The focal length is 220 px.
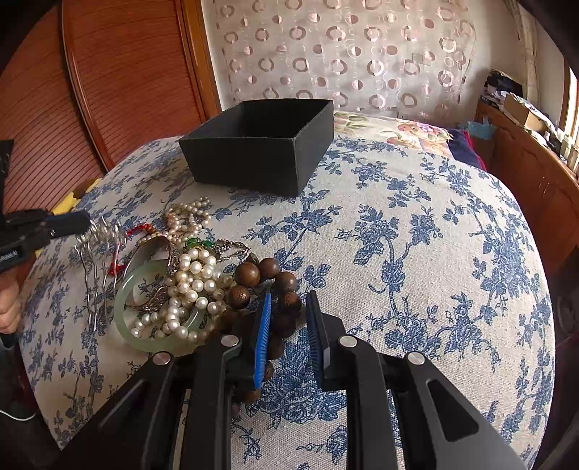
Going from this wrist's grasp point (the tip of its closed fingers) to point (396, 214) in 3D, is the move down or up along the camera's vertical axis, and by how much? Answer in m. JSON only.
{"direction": "up", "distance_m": 0.060}

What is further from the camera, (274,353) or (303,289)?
(303,289)

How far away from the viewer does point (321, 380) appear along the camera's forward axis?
67mm

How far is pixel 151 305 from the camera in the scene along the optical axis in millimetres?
129

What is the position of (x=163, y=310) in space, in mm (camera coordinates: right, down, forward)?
(-84, 44, 127)

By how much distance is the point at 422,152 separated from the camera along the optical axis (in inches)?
9.10

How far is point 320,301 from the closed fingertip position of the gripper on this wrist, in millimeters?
18

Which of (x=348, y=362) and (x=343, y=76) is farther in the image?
(x=343, y=76)

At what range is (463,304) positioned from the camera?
111 mm

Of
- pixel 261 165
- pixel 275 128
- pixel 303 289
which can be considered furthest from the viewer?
pixel 275 128

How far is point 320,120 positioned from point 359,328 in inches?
7.25

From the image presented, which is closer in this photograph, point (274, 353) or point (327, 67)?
point (274, 353)

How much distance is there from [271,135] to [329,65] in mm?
1818

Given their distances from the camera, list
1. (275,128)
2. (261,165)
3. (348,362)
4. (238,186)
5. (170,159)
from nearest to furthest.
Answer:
(348,362) → (261,165) → (238,186) → (275,128) → (170,159)

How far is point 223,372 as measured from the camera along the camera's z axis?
6.1cm

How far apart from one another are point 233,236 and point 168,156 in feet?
0.804

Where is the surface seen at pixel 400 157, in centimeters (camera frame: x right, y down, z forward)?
(13.3, -10.3, 22.7)

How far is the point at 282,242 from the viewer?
16.3cm

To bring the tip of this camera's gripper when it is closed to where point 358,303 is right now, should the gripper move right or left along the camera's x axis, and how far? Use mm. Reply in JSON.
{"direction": "right", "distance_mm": 40}

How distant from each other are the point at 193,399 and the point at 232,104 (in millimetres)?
2482

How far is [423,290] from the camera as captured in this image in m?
0.124

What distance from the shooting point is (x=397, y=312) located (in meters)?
0.118

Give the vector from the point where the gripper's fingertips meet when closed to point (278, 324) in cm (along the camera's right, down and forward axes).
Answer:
(-0.7, 0.7, -1.4)

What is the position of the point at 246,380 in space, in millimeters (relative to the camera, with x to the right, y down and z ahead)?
(-14, 46, 64)

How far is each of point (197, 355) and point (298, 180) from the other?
0.495 feet

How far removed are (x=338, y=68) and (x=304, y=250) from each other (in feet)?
6.519

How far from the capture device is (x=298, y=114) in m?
0.240
